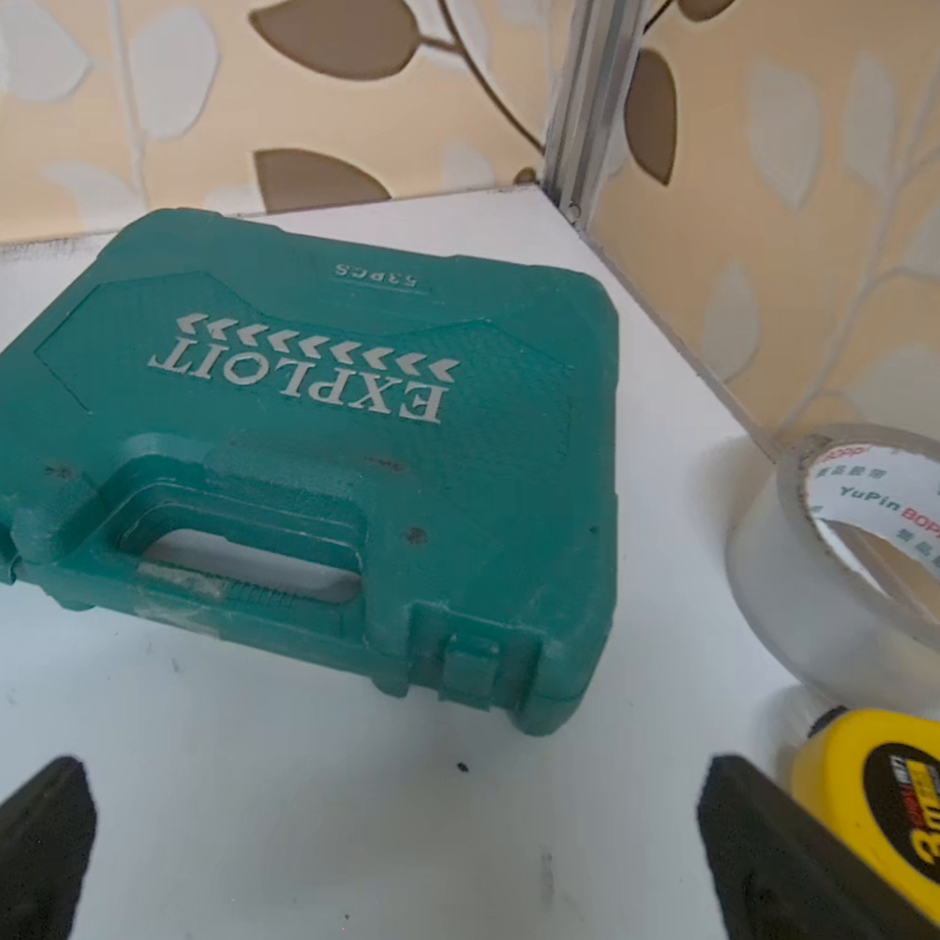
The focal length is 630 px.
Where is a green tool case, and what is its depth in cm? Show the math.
Location: (336, 404)
Edges: (1, 353), (615, 520)
Apparent span = √((615 − 1)² + (520 − 353)²) = 636 px
Actual span ≈ 24.1 cm
Distance = focal length × actual span / apparent span = 630 × 24.1 / 636 = 23.9 cm
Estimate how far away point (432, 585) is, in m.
0.188
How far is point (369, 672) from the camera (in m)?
0.203
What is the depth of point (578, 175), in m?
0.444
